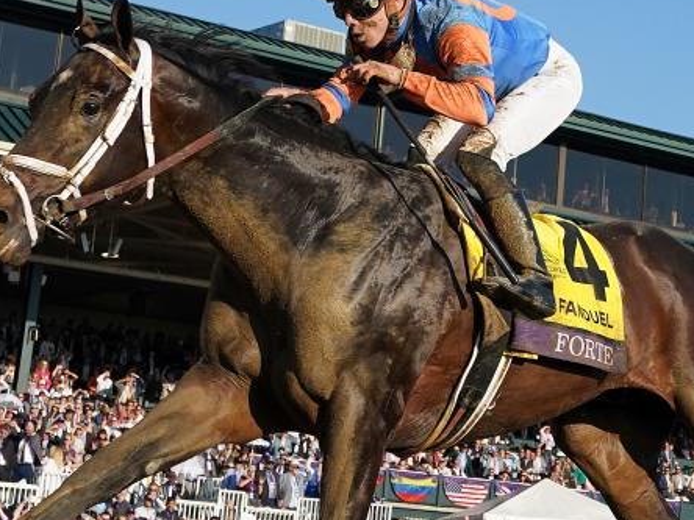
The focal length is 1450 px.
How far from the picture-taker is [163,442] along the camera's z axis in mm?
5381

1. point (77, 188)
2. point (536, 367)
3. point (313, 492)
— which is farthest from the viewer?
point (313, 492)

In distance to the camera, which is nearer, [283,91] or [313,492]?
[283,91]

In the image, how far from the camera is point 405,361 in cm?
543

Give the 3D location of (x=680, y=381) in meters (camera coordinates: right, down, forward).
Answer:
(1.56, 0.57, 6.72)

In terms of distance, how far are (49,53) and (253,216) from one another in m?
20.4

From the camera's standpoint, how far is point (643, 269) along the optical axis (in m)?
6.84

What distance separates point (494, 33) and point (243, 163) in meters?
1.35

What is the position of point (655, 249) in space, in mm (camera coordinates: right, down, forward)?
(1493, -54, 6970)

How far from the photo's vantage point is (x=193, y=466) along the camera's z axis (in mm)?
21490

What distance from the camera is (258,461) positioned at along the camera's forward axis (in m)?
22.0

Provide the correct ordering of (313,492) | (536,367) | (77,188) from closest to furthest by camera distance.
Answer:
(77,188) → (536,367) → (313,492)

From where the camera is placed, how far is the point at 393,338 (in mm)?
5363

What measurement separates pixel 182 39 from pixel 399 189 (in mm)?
1024

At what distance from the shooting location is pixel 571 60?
21.7ft

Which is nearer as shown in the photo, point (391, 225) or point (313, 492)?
point (391, 225)

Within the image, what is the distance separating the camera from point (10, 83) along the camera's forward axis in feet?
79.4

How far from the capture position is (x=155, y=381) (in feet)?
88.2

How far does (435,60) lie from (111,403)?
62.7 ft

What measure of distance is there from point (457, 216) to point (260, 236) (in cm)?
87

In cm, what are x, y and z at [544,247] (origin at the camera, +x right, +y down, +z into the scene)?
(85, -5, 625)

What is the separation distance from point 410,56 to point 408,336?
1227 millimetres

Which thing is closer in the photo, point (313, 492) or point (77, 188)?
point (77, 188)
